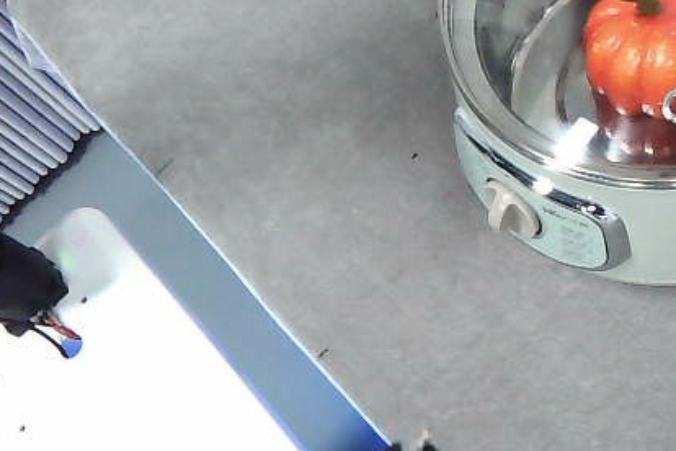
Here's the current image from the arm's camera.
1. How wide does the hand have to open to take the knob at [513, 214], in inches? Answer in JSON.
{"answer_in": 1.3}
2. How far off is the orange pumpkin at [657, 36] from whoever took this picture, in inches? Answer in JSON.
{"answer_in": 15.2}
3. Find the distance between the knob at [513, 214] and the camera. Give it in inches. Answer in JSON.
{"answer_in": 15.5}
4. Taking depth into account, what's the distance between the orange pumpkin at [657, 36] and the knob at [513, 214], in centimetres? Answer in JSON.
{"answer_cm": 11.8}
